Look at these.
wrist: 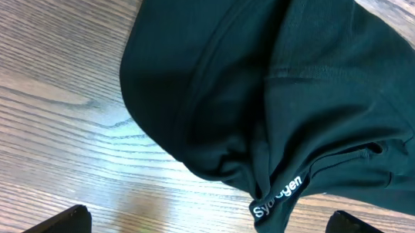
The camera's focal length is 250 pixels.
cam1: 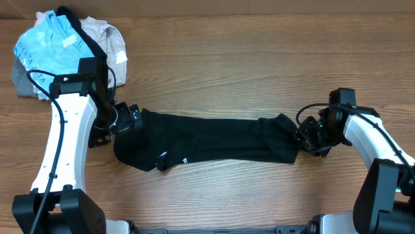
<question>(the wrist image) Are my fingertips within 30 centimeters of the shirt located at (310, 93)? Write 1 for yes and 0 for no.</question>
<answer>1</answer>
